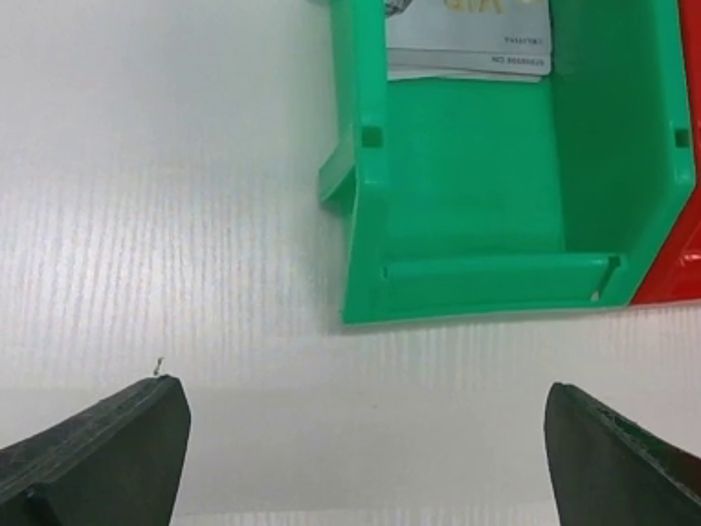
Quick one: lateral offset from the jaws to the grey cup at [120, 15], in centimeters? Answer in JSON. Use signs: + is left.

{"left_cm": null}

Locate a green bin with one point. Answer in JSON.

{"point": [489, 261]}

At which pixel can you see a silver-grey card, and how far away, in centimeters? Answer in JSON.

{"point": [465, 4], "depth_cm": 30.9}

